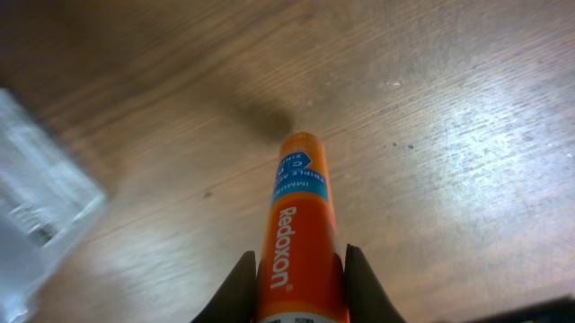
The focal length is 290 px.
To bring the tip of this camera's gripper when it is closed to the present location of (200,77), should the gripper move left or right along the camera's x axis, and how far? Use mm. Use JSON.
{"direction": "left", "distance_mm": 53}

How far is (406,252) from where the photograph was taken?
0.794 feet

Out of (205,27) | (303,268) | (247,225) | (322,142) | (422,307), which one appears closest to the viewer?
(303,268)

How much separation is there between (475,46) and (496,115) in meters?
0.049

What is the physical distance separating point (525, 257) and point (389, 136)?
0.166 meters

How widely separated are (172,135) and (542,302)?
350 mm

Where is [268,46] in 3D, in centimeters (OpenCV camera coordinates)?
(-1.0, -6.9, 17.5)

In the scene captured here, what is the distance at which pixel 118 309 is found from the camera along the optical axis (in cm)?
29.1

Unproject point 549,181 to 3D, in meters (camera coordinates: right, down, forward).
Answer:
(0.190, 0.015, 0.208)

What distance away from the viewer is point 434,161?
0.205 meters

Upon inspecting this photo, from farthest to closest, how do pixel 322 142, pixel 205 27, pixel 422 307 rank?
pixel 422 307 > pixel 322 142 > pixel 205 27

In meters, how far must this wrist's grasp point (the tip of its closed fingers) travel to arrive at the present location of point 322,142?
0.120

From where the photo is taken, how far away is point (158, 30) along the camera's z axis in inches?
6.83

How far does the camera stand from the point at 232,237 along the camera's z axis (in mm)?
242

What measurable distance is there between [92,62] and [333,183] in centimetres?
18.0

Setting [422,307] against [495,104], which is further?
[422,307]

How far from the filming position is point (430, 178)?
21.1 centimetres

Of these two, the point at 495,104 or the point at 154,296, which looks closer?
the point at 495,104

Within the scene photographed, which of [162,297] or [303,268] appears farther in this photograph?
[162,297]

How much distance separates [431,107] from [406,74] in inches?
1.13

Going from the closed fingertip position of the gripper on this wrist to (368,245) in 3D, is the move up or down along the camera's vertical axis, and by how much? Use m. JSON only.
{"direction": "down", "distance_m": 0.035}

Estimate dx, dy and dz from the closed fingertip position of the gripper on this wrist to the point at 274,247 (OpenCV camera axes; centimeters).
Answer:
(-0.3, -1.1, -1.4)

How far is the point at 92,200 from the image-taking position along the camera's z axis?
21.1 cm

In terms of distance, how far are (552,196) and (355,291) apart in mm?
233

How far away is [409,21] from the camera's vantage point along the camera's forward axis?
166 mm

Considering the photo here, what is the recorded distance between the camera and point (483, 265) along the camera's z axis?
0.805 ft

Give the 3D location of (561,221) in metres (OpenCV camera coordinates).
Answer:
(0.212, 0.047, 0.222)
